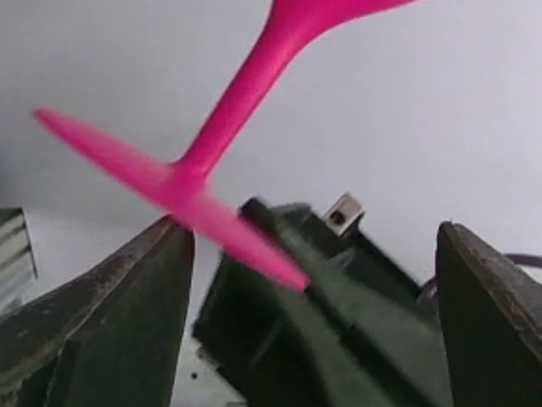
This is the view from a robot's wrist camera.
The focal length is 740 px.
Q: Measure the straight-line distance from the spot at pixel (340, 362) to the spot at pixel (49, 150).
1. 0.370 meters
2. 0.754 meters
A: 2.
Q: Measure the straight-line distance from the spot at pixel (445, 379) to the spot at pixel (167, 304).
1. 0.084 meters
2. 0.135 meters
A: 2.
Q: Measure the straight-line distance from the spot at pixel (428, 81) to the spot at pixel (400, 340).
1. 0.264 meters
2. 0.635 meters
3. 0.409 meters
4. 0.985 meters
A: 2.
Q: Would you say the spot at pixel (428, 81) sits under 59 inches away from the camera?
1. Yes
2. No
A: 1.
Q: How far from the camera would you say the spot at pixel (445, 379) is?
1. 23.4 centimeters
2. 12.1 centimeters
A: 1.
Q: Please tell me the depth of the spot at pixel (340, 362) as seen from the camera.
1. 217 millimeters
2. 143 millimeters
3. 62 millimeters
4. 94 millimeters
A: 1.
